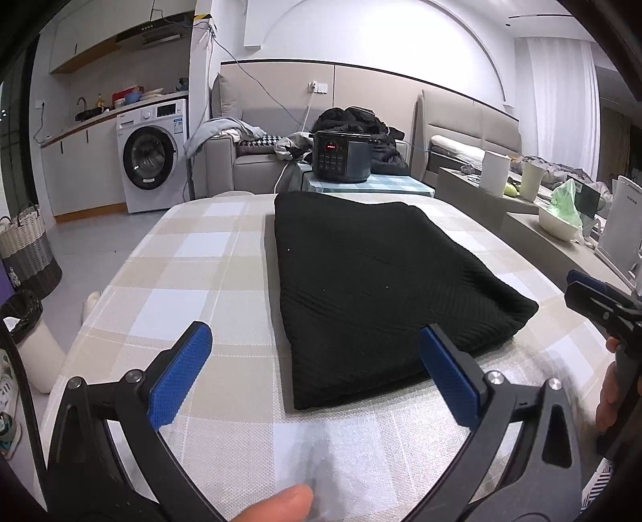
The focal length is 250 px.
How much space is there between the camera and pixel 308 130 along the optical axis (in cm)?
241.3

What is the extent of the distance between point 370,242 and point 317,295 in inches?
6.68

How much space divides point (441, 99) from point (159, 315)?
11.921ft

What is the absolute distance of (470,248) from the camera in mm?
448

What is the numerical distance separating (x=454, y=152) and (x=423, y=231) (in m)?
2.481

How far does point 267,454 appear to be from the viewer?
143 mm

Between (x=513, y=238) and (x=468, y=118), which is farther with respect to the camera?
(x=468, y=118)

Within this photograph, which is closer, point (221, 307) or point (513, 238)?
point (221, 307)

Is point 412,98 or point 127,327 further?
point 412,98

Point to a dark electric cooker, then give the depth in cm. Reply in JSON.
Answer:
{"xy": [341, 156], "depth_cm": 111.9}

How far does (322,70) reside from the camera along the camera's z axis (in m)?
2.272

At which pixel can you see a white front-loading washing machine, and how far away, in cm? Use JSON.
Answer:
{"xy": [155, 162], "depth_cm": 176.8}

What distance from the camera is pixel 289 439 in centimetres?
15.7

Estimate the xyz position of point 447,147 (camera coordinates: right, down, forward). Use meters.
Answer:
(1.525, -1.201, 2.341)

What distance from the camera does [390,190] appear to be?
1.131 metres

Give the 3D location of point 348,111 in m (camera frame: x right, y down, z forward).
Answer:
(0.350, -1.439, 2.189)

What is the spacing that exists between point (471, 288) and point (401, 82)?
3187 mm

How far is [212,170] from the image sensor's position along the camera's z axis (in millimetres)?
1647

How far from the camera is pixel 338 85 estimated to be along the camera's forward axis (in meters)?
2.401
